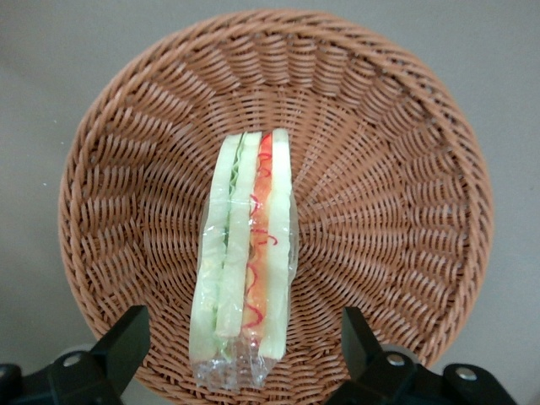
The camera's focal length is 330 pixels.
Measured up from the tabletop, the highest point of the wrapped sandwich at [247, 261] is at 13.0 cm.
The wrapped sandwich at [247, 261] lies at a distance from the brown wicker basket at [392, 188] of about 13.9 cm.
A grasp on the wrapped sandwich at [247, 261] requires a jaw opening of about 5.3 cm.
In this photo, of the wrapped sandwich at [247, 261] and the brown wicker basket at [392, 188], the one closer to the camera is the wrapped sandwich.
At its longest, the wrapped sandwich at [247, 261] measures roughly 15.6 cm.
